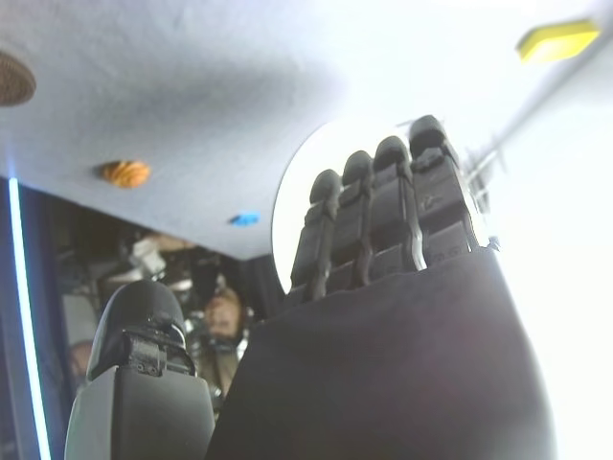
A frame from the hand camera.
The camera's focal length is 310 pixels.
Input: Okay, the spot at x=249, y=230 versus the spot at x=190, y=89: which one's closer to the camera? Return JSON.
Output: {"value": "spot at x=190, y=89"}
Input: At what distance from the camera does the spot at x=6, y=282 appear (mm)? Return JSON.
Output: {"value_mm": 451}
Input: I'm wondering how far the spot at x=154, y=128 is from the spot at x=146, y=172. Report lengths in mm. Return JSON.
Output: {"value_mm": 76}
Input: What's the length of the vector from the spot at x=190, y=89 to the spot at x=249, y=230 (mm)? Return JSON.
Output: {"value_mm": 491}
Input: Give the depth of the spot at x=30, y=246 relative to the camera. Report lengths in mm. Return JSON.
Output: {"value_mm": 506}
